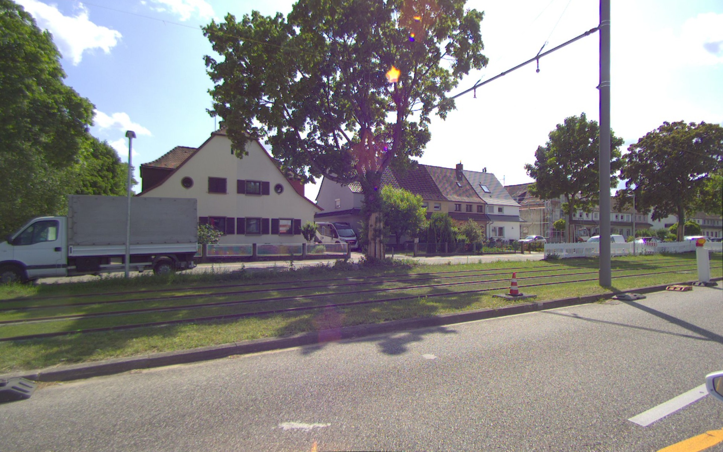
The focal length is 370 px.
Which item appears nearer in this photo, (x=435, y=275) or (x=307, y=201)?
(x=435, y=275)

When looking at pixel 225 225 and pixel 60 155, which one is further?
pixel 225 225

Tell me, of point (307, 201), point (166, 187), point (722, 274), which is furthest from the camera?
point (307, 201)

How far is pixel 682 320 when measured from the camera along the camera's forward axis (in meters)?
6.55

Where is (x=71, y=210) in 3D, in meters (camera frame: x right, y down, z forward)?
(-9.29, -0.55, 11.77)

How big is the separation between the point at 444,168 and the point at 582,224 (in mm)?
26680

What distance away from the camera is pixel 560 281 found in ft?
38.0

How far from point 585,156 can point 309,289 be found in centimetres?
2221

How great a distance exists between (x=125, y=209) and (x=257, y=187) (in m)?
17.3

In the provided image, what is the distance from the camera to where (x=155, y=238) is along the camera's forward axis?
42.3ft

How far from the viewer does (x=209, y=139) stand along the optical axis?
88.1 ft

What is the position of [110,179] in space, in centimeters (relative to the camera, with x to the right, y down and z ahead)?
(-2607, -491, 3816)

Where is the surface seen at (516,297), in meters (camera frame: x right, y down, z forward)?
(3.40, 1.48, 8.31)

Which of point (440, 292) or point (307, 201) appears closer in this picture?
point (440, 292)

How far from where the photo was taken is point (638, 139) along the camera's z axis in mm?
35601

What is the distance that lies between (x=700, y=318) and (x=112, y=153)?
47.1 meters

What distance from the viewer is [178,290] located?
9.86 metres

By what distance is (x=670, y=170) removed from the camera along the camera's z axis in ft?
106

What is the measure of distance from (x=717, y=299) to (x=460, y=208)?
3691 centimetres

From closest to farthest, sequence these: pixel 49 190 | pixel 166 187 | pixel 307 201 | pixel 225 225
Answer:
pixel 49 190 → pixel 166 187 → pixel 225 225 → pixel 307 201

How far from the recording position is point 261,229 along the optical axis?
1131 inches

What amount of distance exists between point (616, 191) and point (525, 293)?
1479 inches

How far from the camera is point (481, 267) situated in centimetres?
1661
